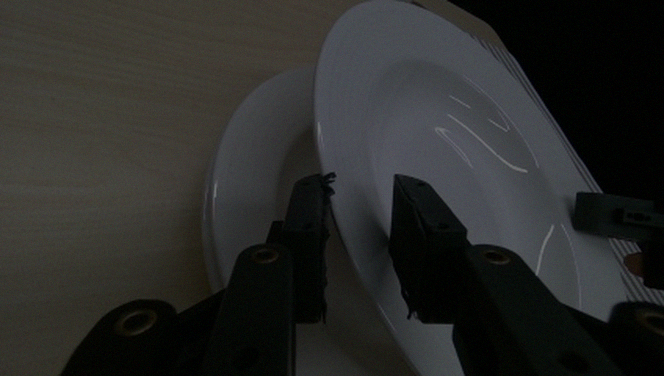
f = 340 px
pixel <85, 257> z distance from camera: 5.2 inches.
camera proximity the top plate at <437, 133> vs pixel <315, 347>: Pixel <315, 347>.
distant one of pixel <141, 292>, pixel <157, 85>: Pixel <157, 85>.
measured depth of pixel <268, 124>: 6.5 inches.
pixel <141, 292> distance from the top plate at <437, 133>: 6.6 inches.
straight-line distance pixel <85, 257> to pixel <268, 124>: 3.7 inches.
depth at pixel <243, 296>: 2.4 inches.
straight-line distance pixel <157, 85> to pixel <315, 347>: 6.3 inches.
